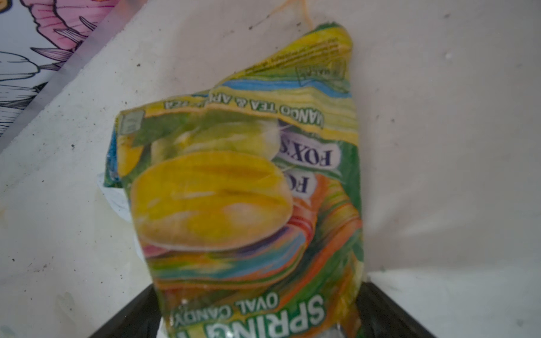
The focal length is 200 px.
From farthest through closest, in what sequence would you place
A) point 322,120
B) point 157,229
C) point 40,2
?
point 40,2, point 322,120, point 157,229

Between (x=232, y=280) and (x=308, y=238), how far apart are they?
0.03 m

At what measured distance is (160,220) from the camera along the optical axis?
0.198 ft

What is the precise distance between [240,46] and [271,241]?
9.8 centimetres

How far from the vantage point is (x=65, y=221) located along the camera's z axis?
0.18m

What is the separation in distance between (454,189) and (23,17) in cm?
27.7

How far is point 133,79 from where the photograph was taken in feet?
0.45

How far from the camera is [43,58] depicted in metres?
0.17

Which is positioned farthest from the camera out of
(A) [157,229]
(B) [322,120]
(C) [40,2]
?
(C) [40,2]

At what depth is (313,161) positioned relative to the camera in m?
0.07

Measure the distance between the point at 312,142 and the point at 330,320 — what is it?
63 millimetres

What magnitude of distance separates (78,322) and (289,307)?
0.894 ft

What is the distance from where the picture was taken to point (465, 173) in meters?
0.09

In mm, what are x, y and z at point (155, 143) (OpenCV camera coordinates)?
(-40, -8, 68)

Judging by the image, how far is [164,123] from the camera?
0.07 m

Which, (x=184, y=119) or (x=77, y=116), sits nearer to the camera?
(x=184, y=119)

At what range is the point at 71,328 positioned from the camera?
0.663ft

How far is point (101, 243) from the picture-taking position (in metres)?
0.17

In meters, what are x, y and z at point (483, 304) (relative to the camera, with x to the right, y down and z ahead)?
(0.095, 0.057, 0.092)

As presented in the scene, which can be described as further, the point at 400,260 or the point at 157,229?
the point at 400,260

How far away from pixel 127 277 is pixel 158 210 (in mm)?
155

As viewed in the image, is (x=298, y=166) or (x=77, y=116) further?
(x=77, y=116)

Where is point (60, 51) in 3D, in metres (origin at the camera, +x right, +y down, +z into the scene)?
(-0.183, -0.095, 0.170)
